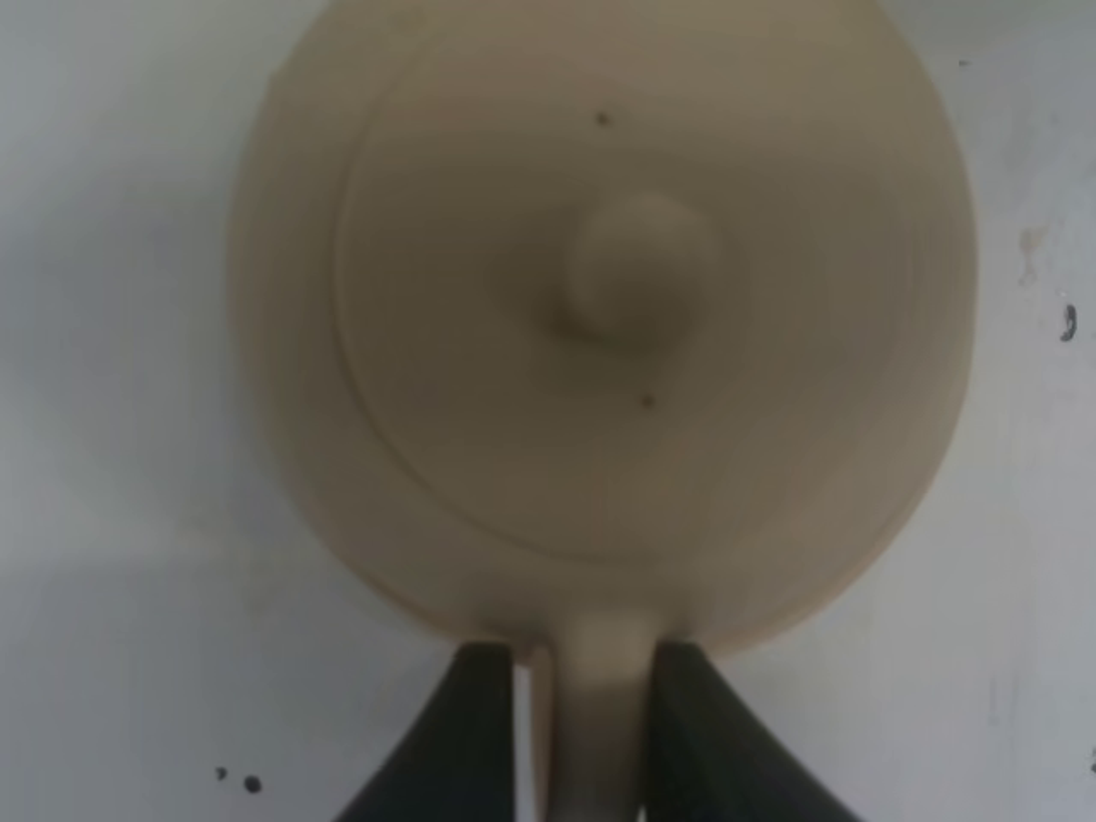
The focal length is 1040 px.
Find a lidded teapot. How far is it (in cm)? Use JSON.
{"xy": [598, 324], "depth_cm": 15.0}
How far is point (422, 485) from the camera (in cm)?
15.1
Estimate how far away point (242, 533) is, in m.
0.164
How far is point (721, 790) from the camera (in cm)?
9.8
